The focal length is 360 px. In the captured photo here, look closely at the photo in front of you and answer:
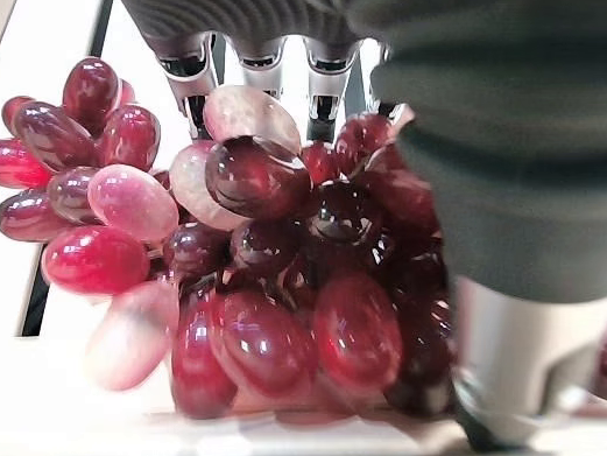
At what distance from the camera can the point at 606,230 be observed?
5.1cm

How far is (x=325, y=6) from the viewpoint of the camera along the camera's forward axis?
0.202 ft

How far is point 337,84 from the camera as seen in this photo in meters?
0.14

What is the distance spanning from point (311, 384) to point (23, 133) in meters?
0.13

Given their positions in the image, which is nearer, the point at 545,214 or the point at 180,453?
the point at 545,214

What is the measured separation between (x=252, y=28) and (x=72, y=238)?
0.08 metres

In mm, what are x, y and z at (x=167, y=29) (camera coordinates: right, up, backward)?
(-34, 49, -89)

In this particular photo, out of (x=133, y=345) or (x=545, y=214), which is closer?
(x=545, y=214)

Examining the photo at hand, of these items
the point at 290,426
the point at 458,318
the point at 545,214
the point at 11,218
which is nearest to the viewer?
the point at 545,214

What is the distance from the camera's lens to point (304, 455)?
88mm

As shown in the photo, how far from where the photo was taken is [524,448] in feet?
0.27

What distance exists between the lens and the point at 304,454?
8.9cm

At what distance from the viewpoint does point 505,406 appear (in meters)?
0.08

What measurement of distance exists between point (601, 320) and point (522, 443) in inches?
1.50

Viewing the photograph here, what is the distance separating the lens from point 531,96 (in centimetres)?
4.5

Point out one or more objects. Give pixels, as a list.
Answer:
- red grapes (256, 267)

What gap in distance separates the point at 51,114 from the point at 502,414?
167 mm

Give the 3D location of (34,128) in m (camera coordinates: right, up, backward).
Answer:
(-0.097, 0.036, -0.129)
